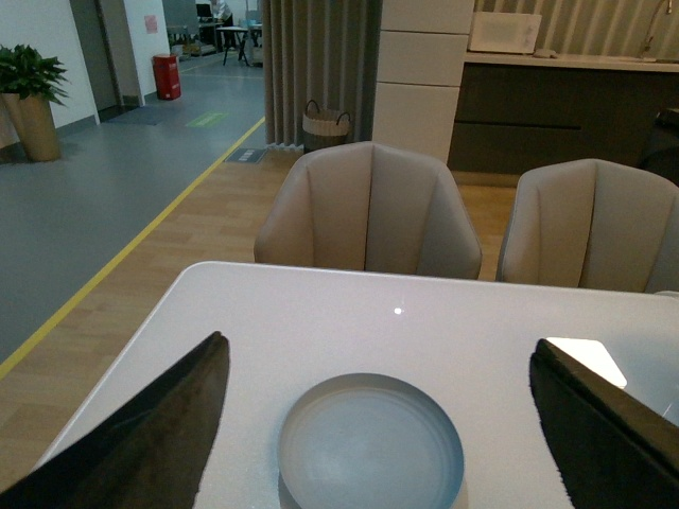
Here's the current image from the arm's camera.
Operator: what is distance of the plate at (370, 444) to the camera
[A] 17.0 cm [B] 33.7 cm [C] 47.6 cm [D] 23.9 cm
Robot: [C]
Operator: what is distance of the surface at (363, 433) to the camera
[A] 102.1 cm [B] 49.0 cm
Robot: [B]
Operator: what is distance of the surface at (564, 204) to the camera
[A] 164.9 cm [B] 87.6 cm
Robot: [B]
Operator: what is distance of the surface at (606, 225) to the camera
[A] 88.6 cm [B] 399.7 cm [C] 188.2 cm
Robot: [A]
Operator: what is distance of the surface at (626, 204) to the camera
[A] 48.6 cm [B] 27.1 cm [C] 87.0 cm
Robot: [C]
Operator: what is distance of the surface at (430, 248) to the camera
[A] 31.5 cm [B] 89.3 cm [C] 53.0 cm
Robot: [B]
